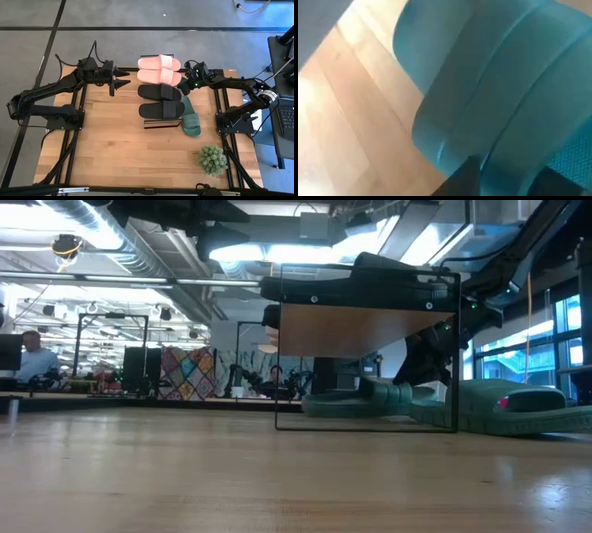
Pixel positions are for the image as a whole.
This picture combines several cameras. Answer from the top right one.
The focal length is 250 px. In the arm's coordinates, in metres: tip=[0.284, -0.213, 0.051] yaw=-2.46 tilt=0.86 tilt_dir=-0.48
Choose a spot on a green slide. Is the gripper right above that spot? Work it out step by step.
Green slide: pixel (554, 99)
Going straight down, the gripper lands at: (499, 172)
Gap right in the image ≈ 0.028 m
Gap up in the image ≈ 0.021 m
Image right, in the arm's axes = (cos(yaw), sin(yaw)) = (cos(-2.46), sin(-2.46)) = (-0.777, -0.630)
Image up, in the arm's axes = (-sin(yaw), cos(yaw)) = (0.630, -0.777)
Move = gap right × image right + gap up × image up = 0.028 × (-0.777, -0.630) + 0.021 × (0.630, -0.777) = (-0.009, -0.034) m
Target = tip + move = (0.284, -0.213) + (-0.009, -0.034) = (0.275, -0.247) m
Distance to move = √((-0.009)² + (-0.034)²) = 0.035 m
Lined up (within 0.02 m)? 0.035 ≥ 0.02, so no
